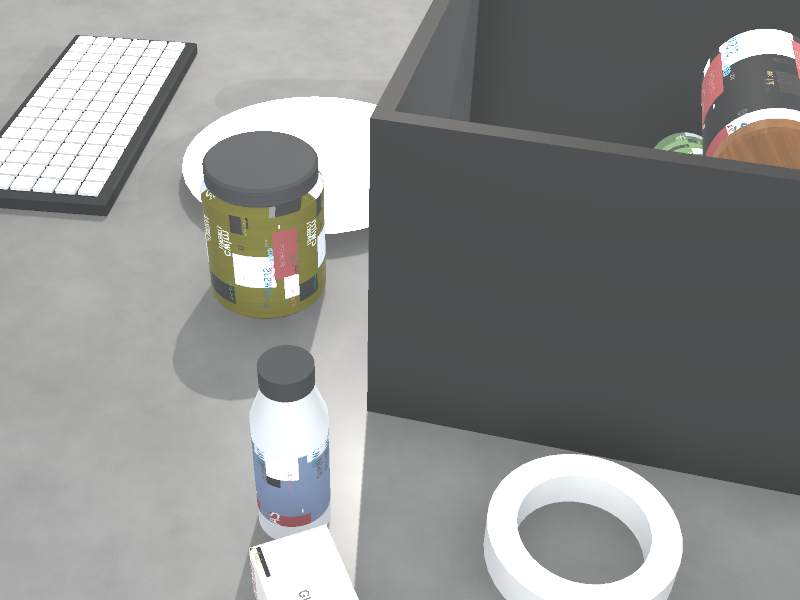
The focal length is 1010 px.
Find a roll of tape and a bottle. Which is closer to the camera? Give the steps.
Roll of tape: at (593, 490), depth ≈ 60.7 cm
Bottle: at (290, 443), depth ≈ 53.4 cm
Compare the depths: 53.4 < 60.7
Answer: bottle
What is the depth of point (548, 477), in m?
0.600
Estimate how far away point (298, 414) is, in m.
0.529
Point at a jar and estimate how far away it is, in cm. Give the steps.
Pixel: (264, 223)
Edge pixels: (260, 131), (266, 318)
Size in the image = sqrt((266 - 260)^2 + (318 - 131)^2) = 187 px
Real size ≈ 13.4 cm
Depth = focal length * real size / size in the image = 1010 * 13.4 / 187 = 72.4 cm
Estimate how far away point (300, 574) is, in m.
0.523
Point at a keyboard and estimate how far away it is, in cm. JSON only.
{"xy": [88, 123], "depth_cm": 91.5}
